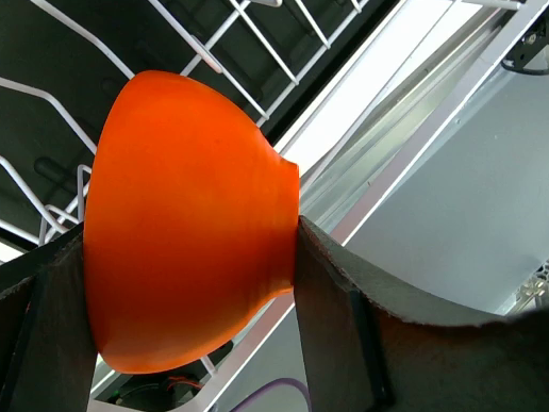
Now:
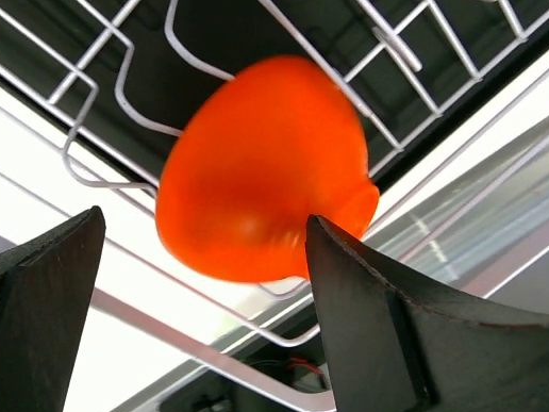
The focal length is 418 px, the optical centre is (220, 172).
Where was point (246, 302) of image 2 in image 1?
hidden
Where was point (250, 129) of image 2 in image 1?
moved
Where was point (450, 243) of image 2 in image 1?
hidden
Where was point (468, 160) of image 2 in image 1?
[308, 158]
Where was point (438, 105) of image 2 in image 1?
[269, 109]
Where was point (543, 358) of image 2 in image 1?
on the gripper
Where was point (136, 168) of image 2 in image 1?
out of view
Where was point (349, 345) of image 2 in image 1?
on the gripper
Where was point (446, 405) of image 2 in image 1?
on the gripper
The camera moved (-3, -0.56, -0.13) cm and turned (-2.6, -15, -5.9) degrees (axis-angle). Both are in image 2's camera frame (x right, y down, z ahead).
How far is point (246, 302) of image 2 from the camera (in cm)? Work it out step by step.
In image 1: hidden, so can't triangulate
Estimated depth ≈ 35.9 cm
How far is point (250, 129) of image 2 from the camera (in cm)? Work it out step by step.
In image 1: it moved, so can't triangulate
Estimated depth ≈ 15.8 cm
